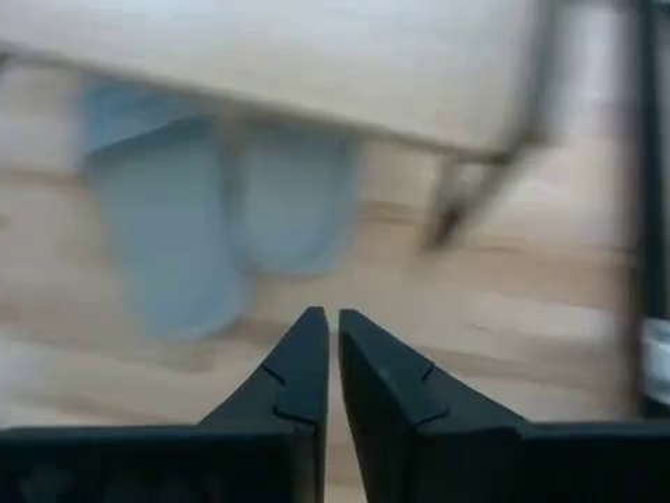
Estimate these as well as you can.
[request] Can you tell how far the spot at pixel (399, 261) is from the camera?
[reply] 33.0 centimetres
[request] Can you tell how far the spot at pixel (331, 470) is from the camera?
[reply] 29.4 centimetres
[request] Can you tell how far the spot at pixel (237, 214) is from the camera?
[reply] 31.2 centimetres
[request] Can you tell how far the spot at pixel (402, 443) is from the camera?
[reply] 6.2 centimetres
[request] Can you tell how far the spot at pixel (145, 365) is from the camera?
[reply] 31.0 centimetres
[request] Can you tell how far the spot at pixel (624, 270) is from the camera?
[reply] 32.8 centimetres
